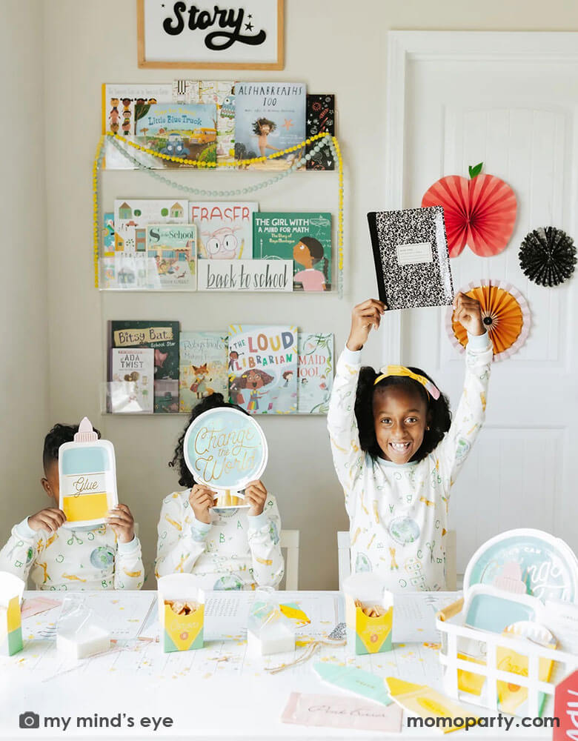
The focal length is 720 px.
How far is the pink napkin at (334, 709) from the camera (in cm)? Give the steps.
Edge pixels: (285, 707), (402, 716)
Real span ≈ 18.8 cm
Apparent span = sqrt((402 - 285)^2 + (716 - 707)^2) = 117 px
Distance from the camera = focal length * real span / apparent span = 720 * 18.8 / 117 = 115.7 cm
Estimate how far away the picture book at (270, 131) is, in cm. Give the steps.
Edge pixels: (269, 81), (269, 170)
Real span ≈ 31.8 cm
Apparent span = 170 - 81 = 89 px
Distance from the camera = focal length * real span / apparent span = 720 * 31.8 / 89 = 257.3 cm
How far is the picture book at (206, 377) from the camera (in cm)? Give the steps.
Edge pixels: (189, 332), (189, 412)
Real span ≈ 29.6 cm
Apparent span = 412 - 332 = 80 px
Distance from the camera = focal length * real span / apparent span = 720 * 29.6 / 80 = 266.4 cm
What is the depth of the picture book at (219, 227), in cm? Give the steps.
Edge pixels: (188, 210), (258, 210)
Real span ≈ 25.2 cm
Apparent span = 258 - 188 = 70 px
Distance from the camera = focal length * real span / apparent span = 720 * 25.2 / 70 = 259.2 cm
